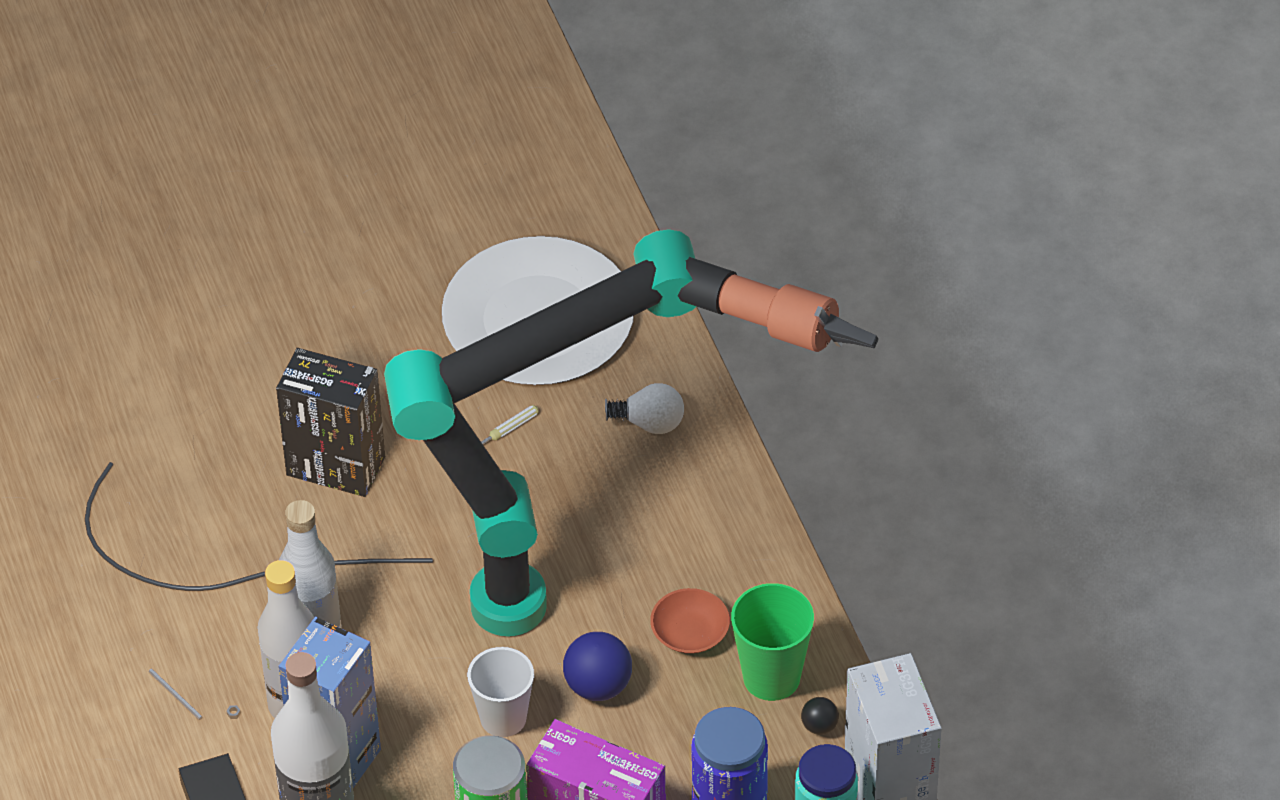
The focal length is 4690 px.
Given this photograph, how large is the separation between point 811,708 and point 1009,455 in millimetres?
1438

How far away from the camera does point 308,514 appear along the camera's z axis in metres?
4.831

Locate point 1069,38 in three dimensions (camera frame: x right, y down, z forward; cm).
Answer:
(61.9, -52.1, 676.1)

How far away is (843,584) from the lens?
6.157 m

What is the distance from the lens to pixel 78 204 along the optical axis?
5406 mm

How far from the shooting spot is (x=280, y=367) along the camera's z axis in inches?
206.72

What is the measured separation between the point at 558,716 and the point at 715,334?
5.075 feet

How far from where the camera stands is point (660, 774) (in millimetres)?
4813

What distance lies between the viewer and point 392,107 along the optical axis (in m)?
5.494

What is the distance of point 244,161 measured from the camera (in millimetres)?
5444

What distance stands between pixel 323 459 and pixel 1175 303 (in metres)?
1.735

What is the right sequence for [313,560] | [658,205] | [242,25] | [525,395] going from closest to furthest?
[313,560] < [525,395] < [242,25] < [658,205]

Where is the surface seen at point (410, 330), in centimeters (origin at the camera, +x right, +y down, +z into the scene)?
(-25.8, -7.8, 528.2)

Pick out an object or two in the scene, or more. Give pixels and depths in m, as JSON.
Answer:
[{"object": "cup", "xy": [501, 689], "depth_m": 4.948}, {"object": "bulb", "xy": [650, 408], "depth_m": 5.145}]

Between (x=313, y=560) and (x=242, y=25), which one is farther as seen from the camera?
(x=242, y=25)

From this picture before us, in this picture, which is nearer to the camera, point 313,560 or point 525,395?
point 313,560

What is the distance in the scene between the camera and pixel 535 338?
4.778 metres

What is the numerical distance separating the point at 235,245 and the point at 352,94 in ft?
0.864
